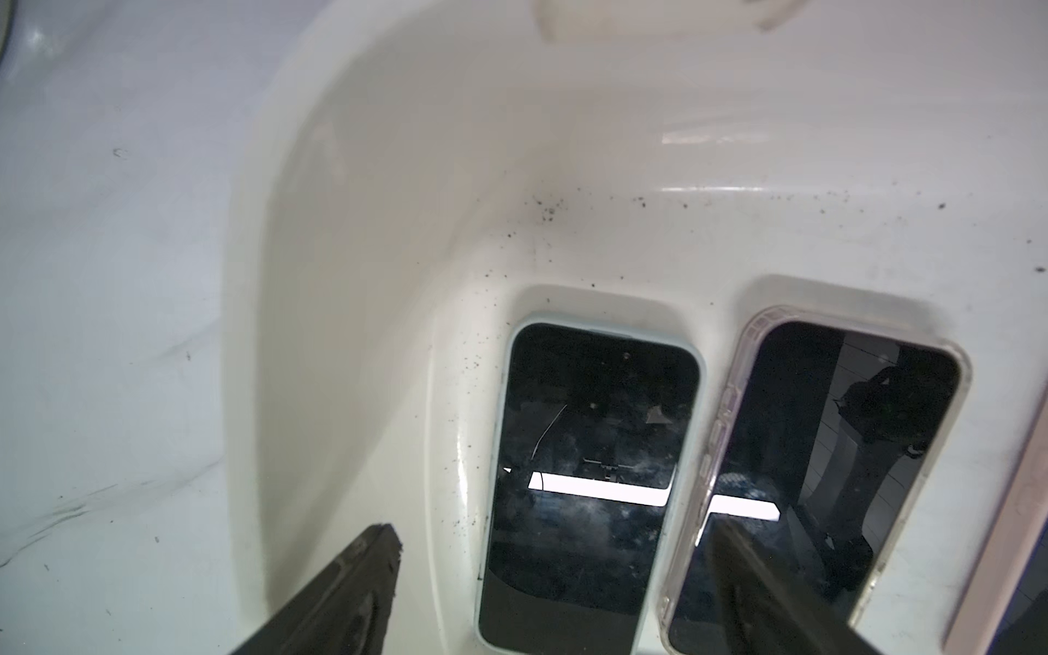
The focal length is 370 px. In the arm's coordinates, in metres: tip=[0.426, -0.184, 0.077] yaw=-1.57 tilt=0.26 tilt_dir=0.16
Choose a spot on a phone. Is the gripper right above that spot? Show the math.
Phone: at (602, 385)
Going straight down, the gripper lands at: (543, 430)
Offset right in the image ≈ 0.022 m
Offset up in the image ≈ 0.018 m
Image right, in the arm's axes = (cos(yaw), sin(yaw)) = (cos(-1.57), sin(-1.57)) = (0.001, -1.000)
Image up, in the arm's axes = (-sin(yaw), cos(yaw)) = (1.000, 0.001)
Move = offset right · image right + offset up · image up = 0.022 · (0.001, -1.000) + 0.018 · (1.000, 0.001) = (0.018, -0.022) m
New position = tip + move = (0.426, -0.184) + (0.018, -0.022) = (0.444, -0.206) m
Distance to move = √(0.018² + (-0.022)²) = 0.028 m
Lined up (within 0.02 m)? 0.028 ≥ 0.02, so no
